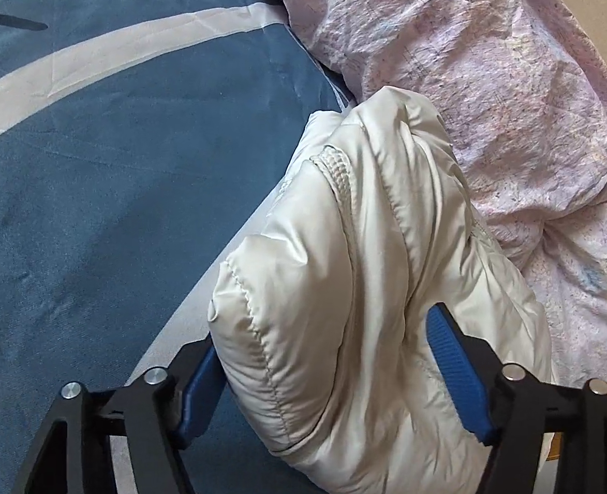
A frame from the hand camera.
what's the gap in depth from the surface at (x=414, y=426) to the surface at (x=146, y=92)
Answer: 21 millimetres
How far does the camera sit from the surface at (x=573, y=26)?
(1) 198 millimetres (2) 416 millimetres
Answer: 1
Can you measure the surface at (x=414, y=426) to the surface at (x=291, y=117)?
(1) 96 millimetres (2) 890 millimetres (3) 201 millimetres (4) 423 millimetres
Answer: 3
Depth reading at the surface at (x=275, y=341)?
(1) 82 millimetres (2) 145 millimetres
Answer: 1
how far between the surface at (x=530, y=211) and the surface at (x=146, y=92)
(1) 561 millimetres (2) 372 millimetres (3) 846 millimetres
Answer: 2
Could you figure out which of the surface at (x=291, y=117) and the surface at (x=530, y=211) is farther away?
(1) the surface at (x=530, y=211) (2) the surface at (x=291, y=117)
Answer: 1
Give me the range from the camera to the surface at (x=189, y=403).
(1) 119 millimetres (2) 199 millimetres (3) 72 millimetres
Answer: 3
